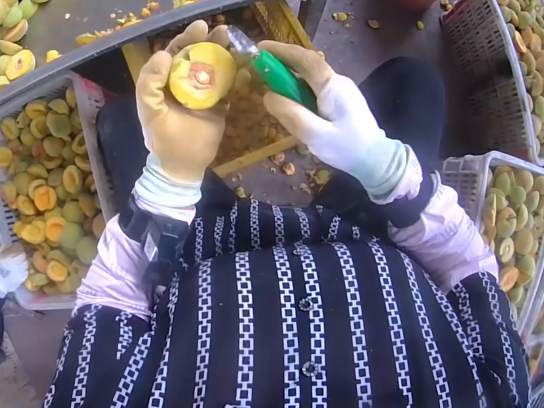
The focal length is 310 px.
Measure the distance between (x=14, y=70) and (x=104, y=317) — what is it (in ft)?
1.545

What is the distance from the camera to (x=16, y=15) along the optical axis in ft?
1.181

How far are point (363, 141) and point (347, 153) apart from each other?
17 millimetres

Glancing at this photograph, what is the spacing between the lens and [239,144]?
792 millimetres

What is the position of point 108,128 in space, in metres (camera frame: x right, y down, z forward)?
(-0.239, -0.111, 0.409)

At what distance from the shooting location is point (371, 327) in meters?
0.225

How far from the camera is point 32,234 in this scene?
0.579 m

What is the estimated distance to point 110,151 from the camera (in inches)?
16.43

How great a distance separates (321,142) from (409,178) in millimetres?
92

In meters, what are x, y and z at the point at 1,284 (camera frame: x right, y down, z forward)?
(-0.632, 0.226, 0.533)

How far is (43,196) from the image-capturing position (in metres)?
0.598

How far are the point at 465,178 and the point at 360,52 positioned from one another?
0.471 m

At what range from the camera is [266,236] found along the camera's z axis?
382 millimetres

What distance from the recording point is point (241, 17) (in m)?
0.785

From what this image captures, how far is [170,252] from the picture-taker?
256 millimetres

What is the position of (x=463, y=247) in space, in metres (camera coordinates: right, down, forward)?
(0.208, 0.050, 0.285)
